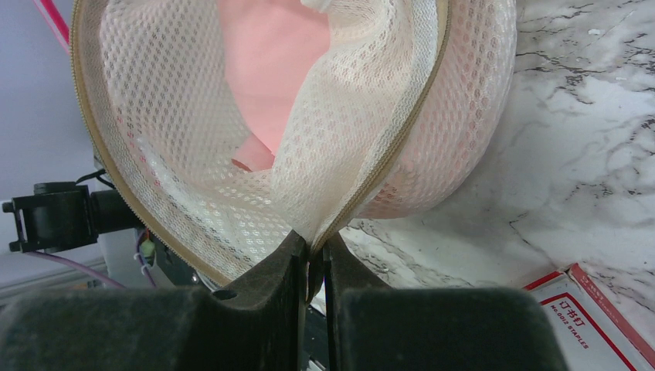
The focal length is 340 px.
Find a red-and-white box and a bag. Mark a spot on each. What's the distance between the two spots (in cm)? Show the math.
Red-and-white box: at (603, 344), depth ≈ 12.7 cm
Bag: at (391, 115), depth ≈ 10.9 cm
Difference in the image plane ≈ 11.9 cm
Depth difference = 12.7 − 10.9 = 1.8 cm
Distance = √(difference in the image plane² + depth difference²) = √(11.9² + 1.8²) = 12.0 cm
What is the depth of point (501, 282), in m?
0.165
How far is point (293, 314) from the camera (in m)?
0.085
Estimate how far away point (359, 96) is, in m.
0.114
